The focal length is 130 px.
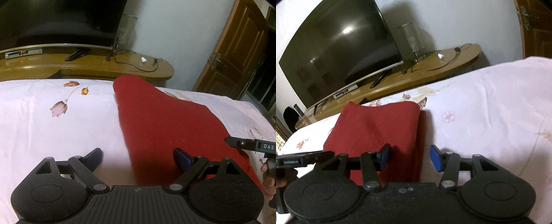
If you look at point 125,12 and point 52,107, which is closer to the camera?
point 52,107

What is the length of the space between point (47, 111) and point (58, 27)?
1.819ft

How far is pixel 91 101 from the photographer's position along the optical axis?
0.710ft

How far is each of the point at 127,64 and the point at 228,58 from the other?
1.120 metres

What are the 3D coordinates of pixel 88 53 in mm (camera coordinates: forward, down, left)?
(609, -370, 280)

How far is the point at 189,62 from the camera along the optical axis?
1077 millimetres

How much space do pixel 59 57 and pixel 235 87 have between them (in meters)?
1.991

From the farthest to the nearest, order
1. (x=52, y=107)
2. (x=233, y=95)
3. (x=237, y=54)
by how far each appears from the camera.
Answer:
(x=233, y=95) > (x=237, y=54) > (x=52, y=107)

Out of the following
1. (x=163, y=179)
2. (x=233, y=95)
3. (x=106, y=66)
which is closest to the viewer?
(x=163, y=179)

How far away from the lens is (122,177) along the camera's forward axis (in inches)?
5.51

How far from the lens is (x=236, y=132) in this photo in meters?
0.335

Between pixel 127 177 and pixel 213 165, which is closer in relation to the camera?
pixel 213 165

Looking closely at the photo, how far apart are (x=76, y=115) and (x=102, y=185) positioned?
0.150 m

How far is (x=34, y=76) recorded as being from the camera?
0.371m

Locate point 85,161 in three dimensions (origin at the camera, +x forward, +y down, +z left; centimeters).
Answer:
(10.2, 3.7, 4.6)

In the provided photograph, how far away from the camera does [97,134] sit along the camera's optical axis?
6.83 inches

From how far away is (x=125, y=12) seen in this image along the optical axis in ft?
2.091

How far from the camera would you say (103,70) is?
532 millimetres

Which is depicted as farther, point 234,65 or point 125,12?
point 234,65

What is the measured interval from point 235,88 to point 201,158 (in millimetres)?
1936

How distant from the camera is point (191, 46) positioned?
95.4cm

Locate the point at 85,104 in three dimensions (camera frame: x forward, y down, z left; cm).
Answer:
(20.7, -2.5, 9.1)

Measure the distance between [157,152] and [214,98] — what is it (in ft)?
1.526
